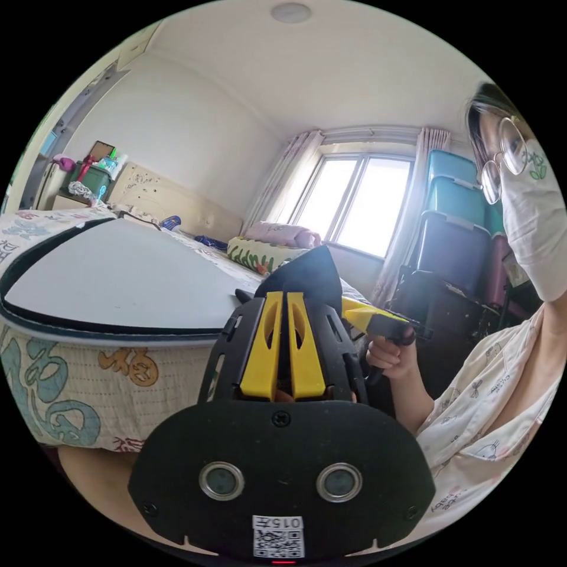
### Please compute the straight-line distance between the spot at (258, 231) and the spot at (343, 261). In centimeters, please. Format: JSON
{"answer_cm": 113}

### I'd like to know which is nearer the camera: the spot at (343, 261) or the spot at (196, 173). Format: JSON
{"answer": "spot at (343, 261)"}

### Of the spot at (346, 169) and the spot at (170, 190), which one is farther from the camera? Format: JSON
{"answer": "spot at (346, 169)"}

### Which sits closer to the camera, the spot at (336, 220) or the spot at (390, 293), in this frame? Format: JSON
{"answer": "spot at (390, 293)"}

### Camera distance of the spot at (258, 231)? In centimeters, please. Format: JSON
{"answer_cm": 203}

